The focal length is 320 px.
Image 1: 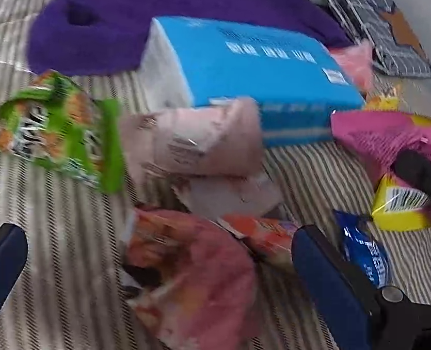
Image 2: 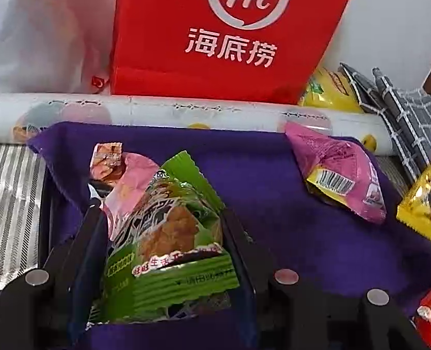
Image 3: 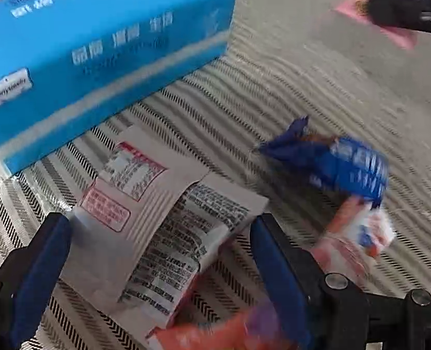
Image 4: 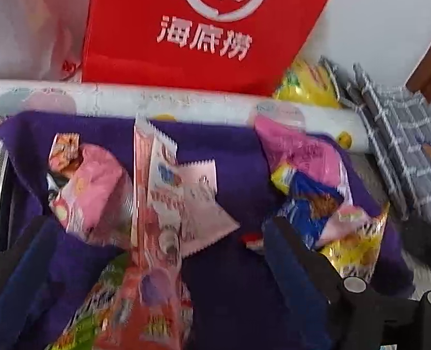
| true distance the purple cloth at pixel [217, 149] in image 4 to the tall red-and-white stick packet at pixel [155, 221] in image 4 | 6.5 inches |
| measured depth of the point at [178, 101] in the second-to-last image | 7.0 inches |
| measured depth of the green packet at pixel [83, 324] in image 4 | 5.4 inches |
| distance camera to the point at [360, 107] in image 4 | 17.0 inches |
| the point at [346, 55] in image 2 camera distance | 19.4 inches |
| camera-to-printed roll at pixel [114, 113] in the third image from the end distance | 9.7 inches |
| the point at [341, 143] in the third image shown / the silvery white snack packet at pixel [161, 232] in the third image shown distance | 3.7 inches |
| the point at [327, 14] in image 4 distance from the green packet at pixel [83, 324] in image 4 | 19.8 inches |
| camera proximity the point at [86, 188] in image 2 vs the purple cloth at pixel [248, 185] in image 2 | the point at [86, 188] in image 2 |
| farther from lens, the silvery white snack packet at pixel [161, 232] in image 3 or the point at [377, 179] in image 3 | the point at [377, 179] in image 3 |
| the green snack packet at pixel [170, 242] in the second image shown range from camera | 3.6 inches |
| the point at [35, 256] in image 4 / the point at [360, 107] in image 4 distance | 18.1 inches |
